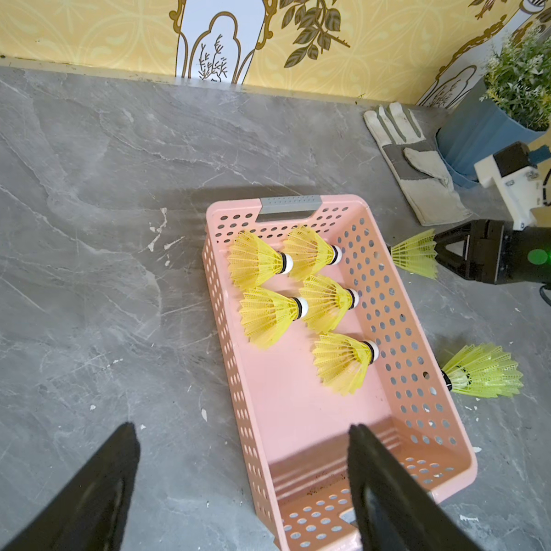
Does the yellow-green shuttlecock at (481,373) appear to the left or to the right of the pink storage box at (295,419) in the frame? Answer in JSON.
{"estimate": "right"}
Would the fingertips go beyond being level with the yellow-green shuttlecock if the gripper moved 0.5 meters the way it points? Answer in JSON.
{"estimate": true}
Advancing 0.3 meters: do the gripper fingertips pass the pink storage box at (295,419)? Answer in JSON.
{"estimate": true}
